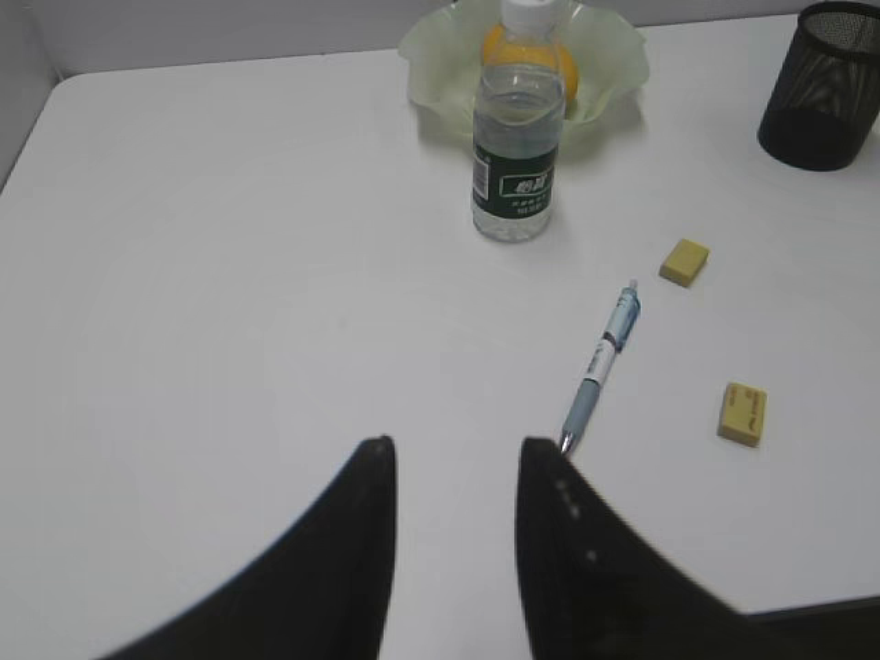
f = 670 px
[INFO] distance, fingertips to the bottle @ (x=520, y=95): 34.3 centimetres
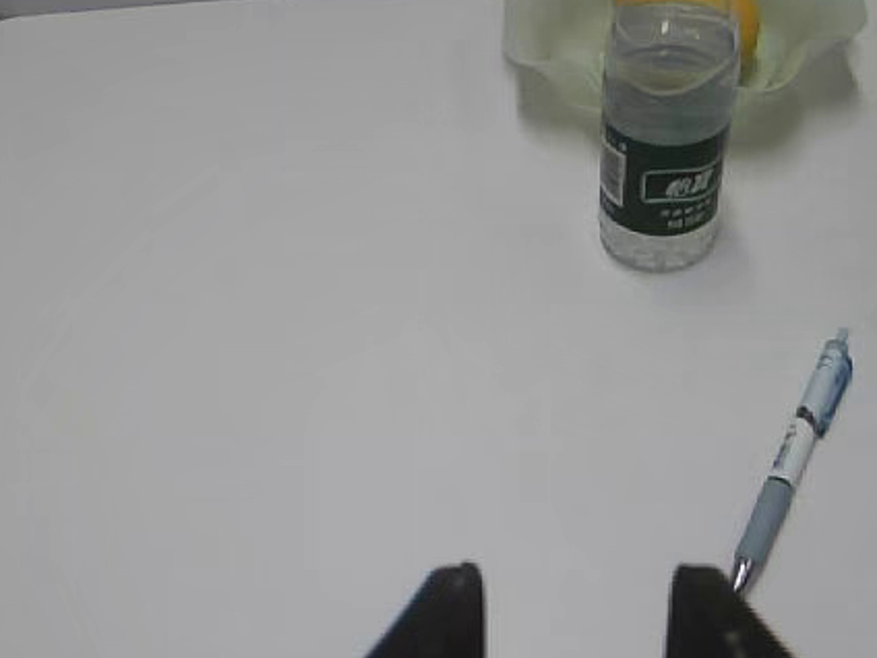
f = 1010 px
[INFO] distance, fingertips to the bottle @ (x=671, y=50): 34.3 centimetres
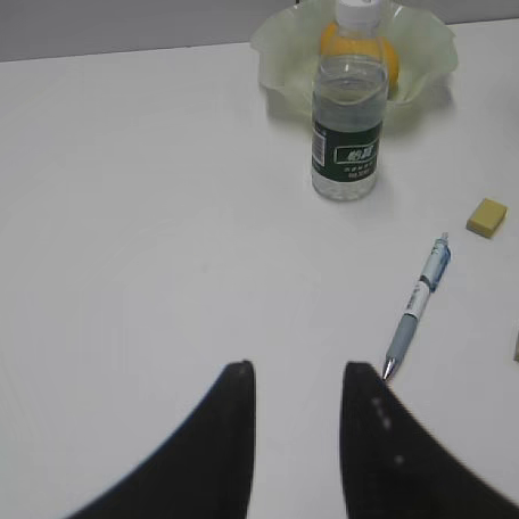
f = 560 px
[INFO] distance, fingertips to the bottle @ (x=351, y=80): 34.5 centimetres
